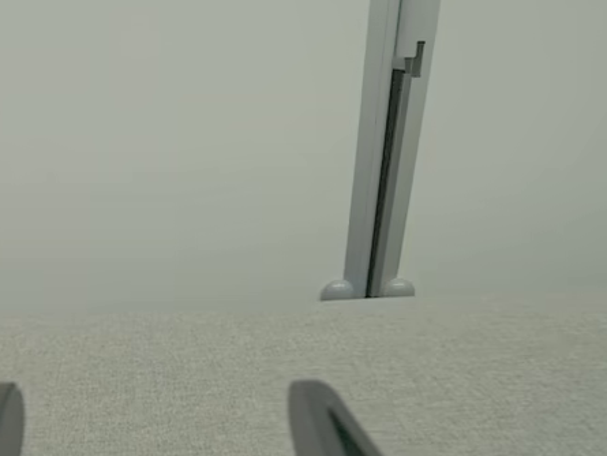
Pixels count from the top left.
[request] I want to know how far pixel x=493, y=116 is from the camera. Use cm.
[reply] 81.4 cm.
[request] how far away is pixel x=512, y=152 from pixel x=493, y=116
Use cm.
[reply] 4.8 cm.
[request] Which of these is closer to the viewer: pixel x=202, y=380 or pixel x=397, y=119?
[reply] Pixel x=202, y=380.
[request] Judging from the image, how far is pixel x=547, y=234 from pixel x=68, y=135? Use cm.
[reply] 57.5 cm.
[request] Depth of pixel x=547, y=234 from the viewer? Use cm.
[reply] 87.5 cm.
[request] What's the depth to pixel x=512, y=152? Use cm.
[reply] 83.1 cm.
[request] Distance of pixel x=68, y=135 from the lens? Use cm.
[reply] 72.5 cm.
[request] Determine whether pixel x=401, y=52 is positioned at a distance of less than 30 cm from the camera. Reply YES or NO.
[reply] NO.
